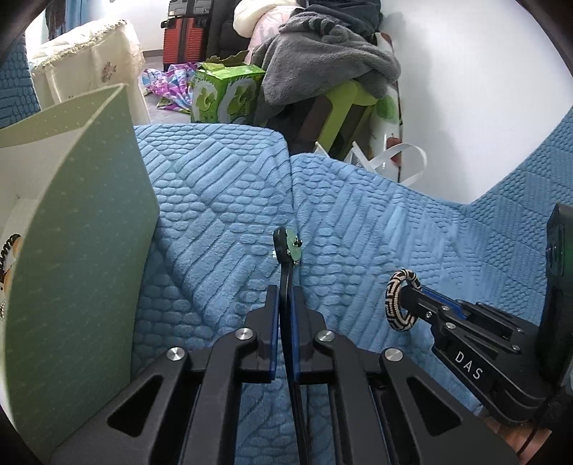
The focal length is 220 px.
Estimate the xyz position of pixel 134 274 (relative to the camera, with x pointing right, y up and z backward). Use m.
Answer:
(-0.093, -0.024, -0.112)

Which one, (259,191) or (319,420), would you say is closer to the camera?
(319,420)

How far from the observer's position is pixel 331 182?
226 mm

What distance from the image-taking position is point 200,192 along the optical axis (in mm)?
176

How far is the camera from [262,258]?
0.16 meters

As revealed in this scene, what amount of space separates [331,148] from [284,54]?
295mm

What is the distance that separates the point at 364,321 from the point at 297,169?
0.522 ft

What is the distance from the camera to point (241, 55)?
505 millimetres

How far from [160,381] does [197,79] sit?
656 millimetres

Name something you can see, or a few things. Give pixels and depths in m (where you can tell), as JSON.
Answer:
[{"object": "thin black cord", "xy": [285, 283]}, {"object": "round pale-green pendant disc", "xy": [293, 248]}, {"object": "textured blue quilted blanket", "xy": [222, 215], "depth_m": 0.172}, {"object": "open pale-green cardboard box", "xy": [82, 233]}]

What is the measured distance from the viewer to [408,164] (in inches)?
22.64

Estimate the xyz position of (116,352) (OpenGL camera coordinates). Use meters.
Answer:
(-0.092, -0.065, -0.082)

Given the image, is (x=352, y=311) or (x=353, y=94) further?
(x=353, y=94)

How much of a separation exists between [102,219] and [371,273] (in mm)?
201

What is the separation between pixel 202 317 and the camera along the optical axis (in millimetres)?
130

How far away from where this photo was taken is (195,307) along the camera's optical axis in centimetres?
13.1

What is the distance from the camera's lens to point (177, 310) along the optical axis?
130 mm

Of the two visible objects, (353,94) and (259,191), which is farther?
(353,94)
